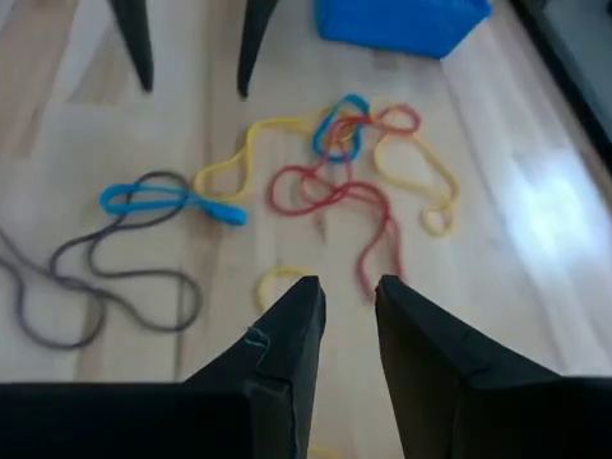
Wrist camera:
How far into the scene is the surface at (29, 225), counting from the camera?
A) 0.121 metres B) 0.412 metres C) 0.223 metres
C)
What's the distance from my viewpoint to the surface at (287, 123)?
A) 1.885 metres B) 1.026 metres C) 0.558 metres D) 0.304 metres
D)
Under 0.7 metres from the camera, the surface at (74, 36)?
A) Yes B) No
A)
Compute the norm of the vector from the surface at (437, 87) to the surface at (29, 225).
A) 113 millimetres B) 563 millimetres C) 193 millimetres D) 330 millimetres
D)
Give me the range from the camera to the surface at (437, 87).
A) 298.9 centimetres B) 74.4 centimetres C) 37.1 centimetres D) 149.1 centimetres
C)
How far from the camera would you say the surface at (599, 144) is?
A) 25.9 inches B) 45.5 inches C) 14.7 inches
C)
